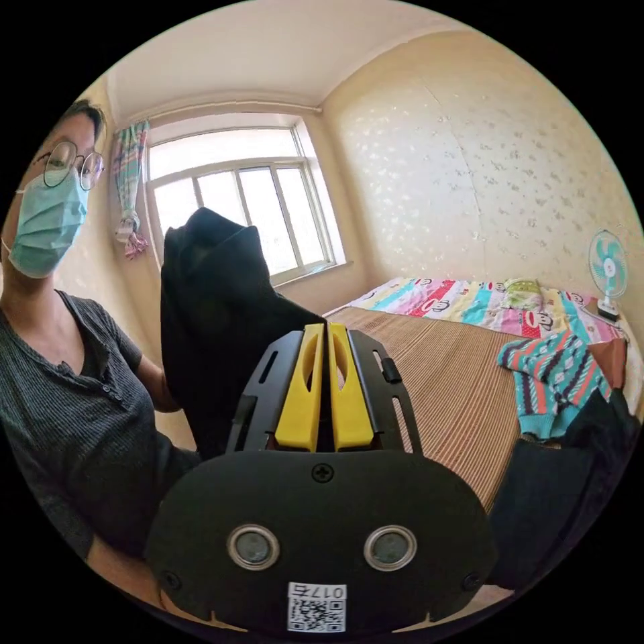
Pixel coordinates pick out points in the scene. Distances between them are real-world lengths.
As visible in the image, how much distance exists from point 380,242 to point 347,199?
31.17 inches

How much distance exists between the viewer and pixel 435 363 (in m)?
0.765

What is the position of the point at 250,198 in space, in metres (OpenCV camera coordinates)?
(-0.876, -1.553, 1.843)

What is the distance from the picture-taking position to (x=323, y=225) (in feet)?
7.854

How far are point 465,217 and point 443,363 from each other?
1.531 metres

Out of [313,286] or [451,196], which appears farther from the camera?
[313,286]

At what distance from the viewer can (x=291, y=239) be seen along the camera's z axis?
2215 millimetres

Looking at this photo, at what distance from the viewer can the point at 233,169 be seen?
159.4cm

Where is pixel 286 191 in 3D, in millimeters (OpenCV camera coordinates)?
(-495, -1811, 2076)

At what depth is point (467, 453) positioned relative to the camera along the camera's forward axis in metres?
0.370

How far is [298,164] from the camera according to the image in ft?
6.678

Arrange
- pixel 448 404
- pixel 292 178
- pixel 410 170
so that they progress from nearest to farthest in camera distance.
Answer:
pixel 448 404 < pixel 410 170 < pixel 292 178

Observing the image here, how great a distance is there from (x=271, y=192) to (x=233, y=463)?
267.8 cm

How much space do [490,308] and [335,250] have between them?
2013 mm

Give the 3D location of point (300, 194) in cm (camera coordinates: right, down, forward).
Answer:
(-31.2, -184.9, 219.7)

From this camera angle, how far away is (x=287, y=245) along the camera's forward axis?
2.219 m

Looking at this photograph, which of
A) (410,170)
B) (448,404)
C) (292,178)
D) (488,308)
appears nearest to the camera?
(448,404)

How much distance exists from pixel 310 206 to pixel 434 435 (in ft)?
9.159

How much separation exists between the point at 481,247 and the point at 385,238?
46.58 inches

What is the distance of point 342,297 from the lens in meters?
2.401

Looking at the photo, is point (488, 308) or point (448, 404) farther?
point (488, 308)

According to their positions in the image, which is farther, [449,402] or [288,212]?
[288,212]

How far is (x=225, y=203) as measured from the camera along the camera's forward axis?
1.685m
